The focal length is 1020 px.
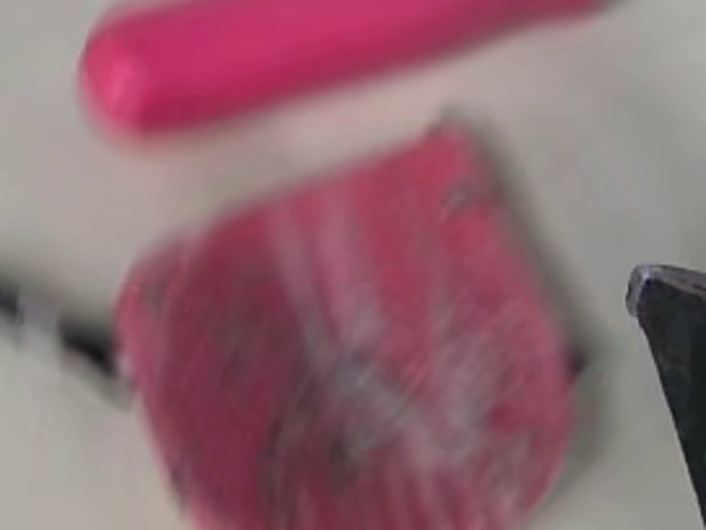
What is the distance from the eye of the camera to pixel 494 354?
0.441ft

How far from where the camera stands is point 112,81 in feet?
0.48

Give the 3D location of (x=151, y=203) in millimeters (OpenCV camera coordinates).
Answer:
(-32, -10, 158)

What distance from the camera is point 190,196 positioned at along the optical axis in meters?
0.16

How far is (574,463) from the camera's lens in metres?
0.14

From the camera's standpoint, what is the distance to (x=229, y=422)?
0.427 ft

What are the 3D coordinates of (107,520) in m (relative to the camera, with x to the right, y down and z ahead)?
(-0.034, 0.036, 0.139)

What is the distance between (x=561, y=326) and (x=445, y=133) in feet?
0.11

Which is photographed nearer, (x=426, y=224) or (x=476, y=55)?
(x=426, y=224)

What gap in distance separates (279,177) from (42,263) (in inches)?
1.55

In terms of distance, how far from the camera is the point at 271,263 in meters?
0.14

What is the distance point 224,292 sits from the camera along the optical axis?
136 mm

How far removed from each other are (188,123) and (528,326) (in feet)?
0.19

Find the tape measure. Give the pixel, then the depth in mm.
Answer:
[364, 359], 134 mm

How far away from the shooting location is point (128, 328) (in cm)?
13.5

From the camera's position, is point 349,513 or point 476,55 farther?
point 476,55
